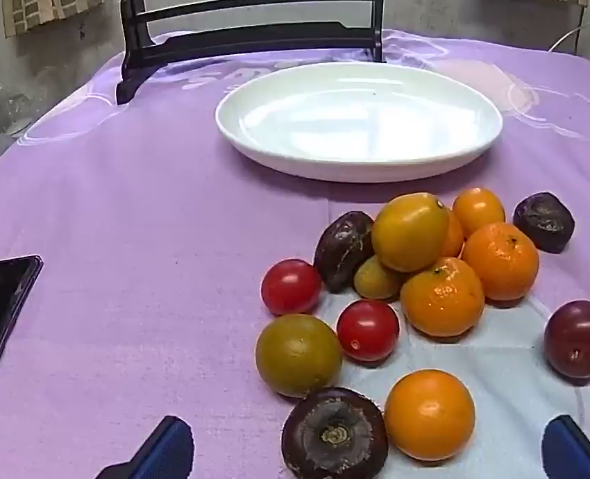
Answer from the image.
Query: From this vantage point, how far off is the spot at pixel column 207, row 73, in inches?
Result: Roughly 22.2 inches.
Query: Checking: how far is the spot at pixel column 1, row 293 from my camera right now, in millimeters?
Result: 257 millimeters or so.
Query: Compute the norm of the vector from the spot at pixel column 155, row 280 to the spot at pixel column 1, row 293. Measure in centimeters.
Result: I'd say 12.8 centimeters.
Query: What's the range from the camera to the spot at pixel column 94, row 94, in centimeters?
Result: I'd say 55.2 centimeters.
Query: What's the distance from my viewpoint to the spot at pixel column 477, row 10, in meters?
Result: Around 1.018 meters.
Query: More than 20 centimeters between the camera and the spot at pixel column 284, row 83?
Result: Yep.
